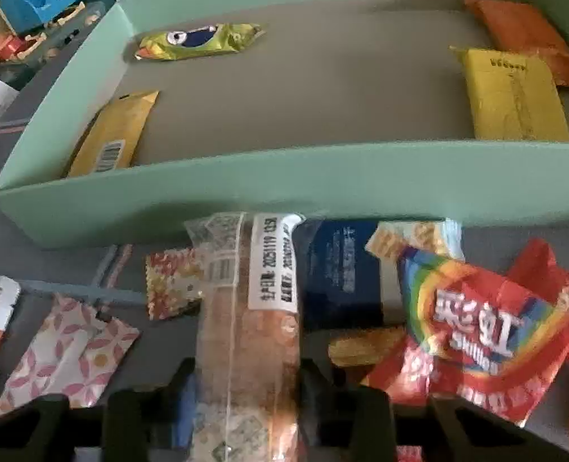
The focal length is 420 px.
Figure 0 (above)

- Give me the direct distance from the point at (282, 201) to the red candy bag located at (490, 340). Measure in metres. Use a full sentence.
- The point at (282, 201) and the red candy bag located at (490, 340) are 0.11m apart.
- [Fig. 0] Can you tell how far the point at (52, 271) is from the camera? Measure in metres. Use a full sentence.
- Measured from the camera, the point at (52, 271) is 0.23m away.
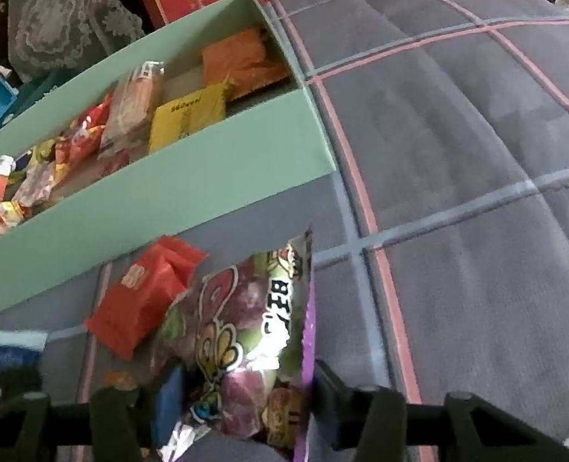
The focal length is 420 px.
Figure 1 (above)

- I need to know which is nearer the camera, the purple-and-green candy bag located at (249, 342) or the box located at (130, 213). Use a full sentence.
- When the purple-and-green candy bag located at (249, 342) and the box located at (130, 213) are compared by distance to the camera, the closer is the purple-and-green candy bag.
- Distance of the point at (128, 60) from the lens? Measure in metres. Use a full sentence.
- In this image, the depth of the point at (128, 60) is roughly 0.38m.
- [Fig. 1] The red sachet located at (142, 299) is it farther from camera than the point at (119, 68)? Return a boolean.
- false
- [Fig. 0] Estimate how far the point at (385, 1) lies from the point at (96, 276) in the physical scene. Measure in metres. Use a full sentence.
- The actual distance between the point at (96, 276) and the point at (385, 1) is close to 0.31m.
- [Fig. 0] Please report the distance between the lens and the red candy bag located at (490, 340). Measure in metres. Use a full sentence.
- From the lens, the red candy bag located at (490, 340) is about 0.14m away.
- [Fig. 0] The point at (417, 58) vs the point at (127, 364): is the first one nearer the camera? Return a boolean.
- false
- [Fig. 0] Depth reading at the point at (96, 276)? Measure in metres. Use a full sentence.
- The point at (96, 276) sits 0.22m from the camera.
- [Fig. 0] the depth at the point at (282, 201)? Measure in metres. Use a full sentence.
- The point at (282, 201) sits 0.19m from the camera.
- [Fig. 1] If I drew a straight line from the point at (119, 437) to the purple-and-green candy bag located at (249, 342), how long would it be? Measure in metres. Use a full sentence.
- The real-world distance between the point at (119, 437) and the purple-and-green candy bag located at (249, 342) is approximately 0.06m.
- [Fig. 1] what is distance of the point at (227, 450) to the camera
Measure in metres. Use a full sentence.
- The point at (227, 450) lies at roughly 0.16m from the camera.
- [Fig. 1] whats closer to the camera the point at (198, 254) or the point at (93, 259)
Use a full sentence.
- The point at (198, 254) and the point at (93, 259) differ in depth, and the closer of them is the point at (198, 254).
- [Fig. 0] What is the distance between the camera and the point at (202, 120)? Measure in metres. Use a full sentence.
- The distance from the camera to the point at (202, 120) is 0.27m.
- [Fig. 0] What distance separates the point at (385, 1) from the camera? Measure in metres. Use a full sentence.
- The point at (385, 1) appears at a camera distance of 0.32m.
